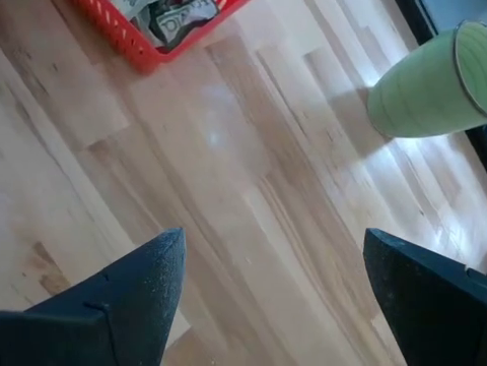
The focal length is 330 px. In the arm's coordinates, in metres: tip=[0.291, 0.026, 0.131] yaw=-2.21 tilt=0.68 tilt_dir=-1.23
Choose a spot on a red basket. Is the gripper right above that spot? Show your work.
Red basket: pixel (131, 42)
Going straight down, the gripper lands at: (179, 244)
Error right in the image ~ -0.045 m
Error up in the image ~ 0.126 m
Image right, in the arm's axes = (cos(yaw), sin(yaw)) = (cos(-2.21), sin(-2.21)) = (-0.597, -0.803)
Image up, in the arm's axes = (-sin(yaw), cos(yaw)) = (0.803, -0.597)
Move = error right * image right + error up * image up = -0.045 * (-0.597, -0.803) + 0.126 * (0.803, -0.597) = (0.128, -0.039) m
Goal = tip + move = (0.291, 0.026) + (0.128, -0.039) = (0.419, -0.013) m
Length of the move = sqrt(0.128**2 + (-0.039)**2) = 0.134 m
Lined up (within 0.02 m)? 0.134 >= 0.02, so no
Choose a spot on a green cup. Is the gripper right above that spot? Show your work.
Green cup: pixel (443, 93)
Going straight down, the gripper lands at: (179, 244)
Error right in the image ~ 0.190 m
Error up in the image ~ 0.120 m
Image right, in the arm's axes = (cos(yaw), sin(yaw)) = (cos(-2.21), sin(-2.21)) = (-0.597, -0.803)
Image up, in the arm's axes = (-sin(yaw), cos(yaw)) = (0.803, -0.597)
Move = error right * image right + error up * image up = 0.190 * (-0.597, -0.803) + 0.120 * (0.803, -0.597) = (-0.017, -0.224) m
Goal = tip + move = (0.291, 0.026) + (-0.017, -0.224) = (0.274, -0.198) m
Length of the move = sqrt((-0.017)**2 + (-0.224)**2) = 0.225 m
Lined up (within 0.02 m)? 0.225 >= 0.02, so no
